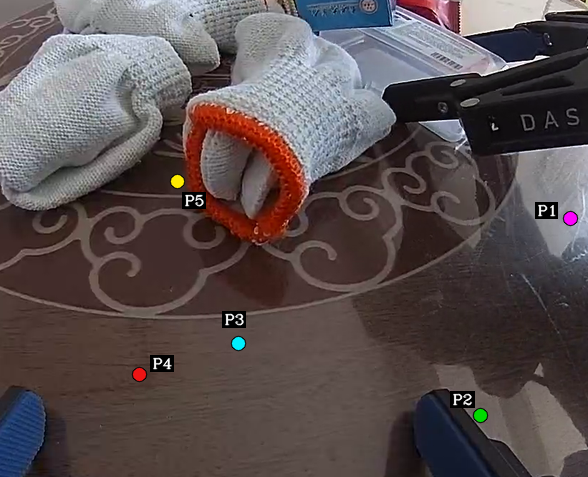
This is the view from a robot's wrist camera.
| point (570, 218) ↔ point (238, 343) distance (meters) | 0.175 |
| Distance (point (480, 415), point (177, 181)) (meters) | 0.141 |
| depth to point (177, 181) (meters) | 0.171 |
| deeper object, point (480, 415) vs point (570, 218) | point (570, 218) |
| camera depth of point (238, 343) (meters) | 0.132 |
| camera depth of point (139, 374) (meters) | 0.121 |
